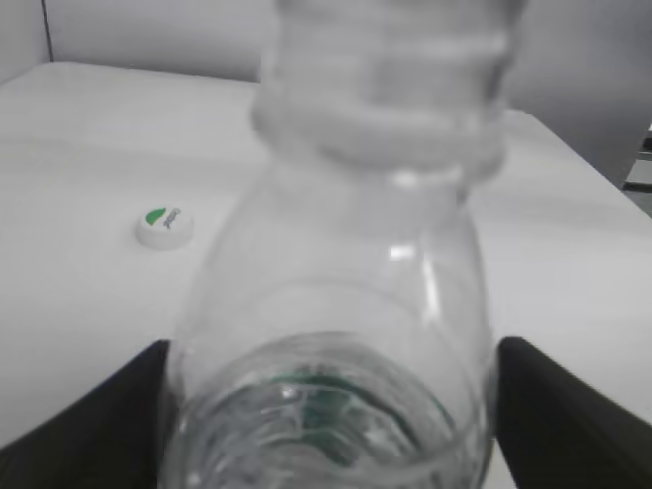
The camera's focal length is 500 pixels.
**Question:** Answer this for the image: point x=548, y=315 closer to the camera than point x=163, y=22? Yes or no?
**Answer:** yes

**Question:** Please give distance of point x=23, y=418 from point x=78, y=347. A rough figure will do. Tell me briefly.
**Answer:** About 0.04 m, straight-line.

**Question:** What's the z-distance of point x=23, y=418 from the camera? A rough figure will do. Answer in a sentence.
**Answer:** The depth is 0.19 m.

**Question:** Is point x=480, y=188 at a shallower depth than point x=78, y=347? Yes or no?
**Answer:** no

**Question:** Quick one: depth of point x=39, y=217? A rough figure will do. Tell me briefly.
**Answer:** 0.32 m from the camera.

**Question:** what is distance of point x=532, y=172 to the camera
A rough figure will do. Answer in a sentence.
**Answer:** I'd estimate 0.46 m.

